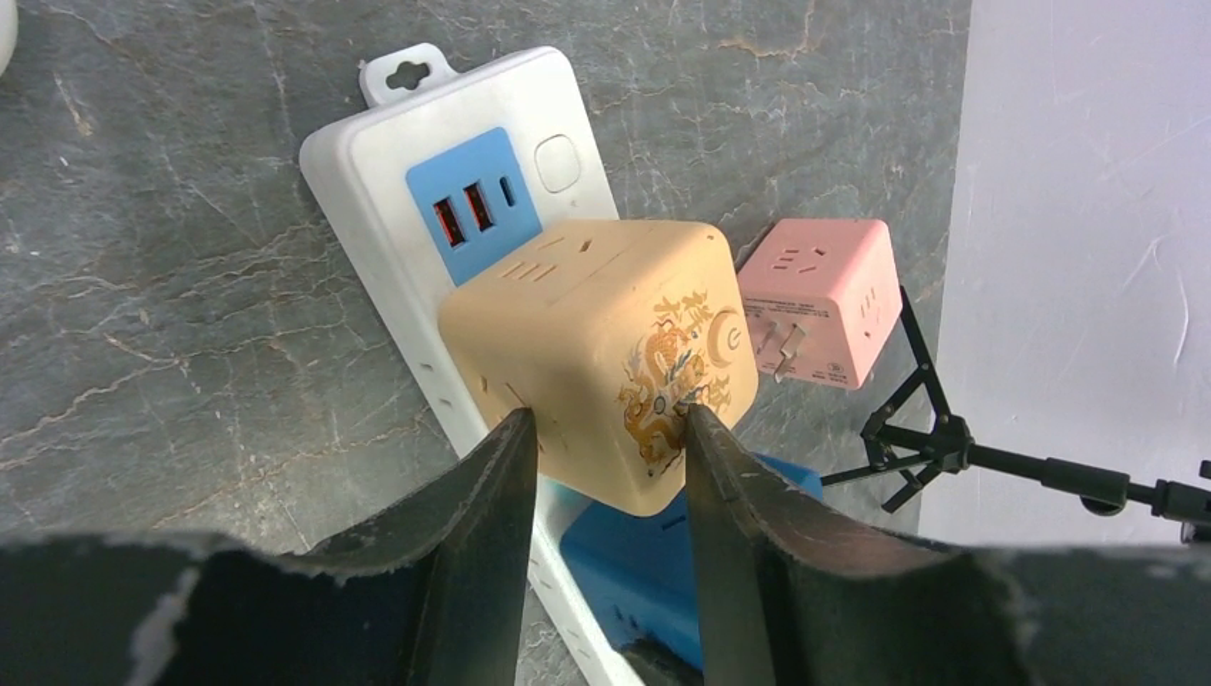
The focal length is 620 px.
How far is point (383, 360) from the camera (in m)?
0.185
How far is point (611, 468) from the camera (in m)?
0.136
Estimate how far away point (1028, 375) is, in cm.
55.0
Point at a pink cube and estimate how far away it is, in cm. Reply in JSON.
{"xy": [817, 275], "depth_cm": 27.9}
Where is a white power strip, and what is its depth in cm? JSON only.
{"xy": [451, 170], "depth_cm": 15.9}
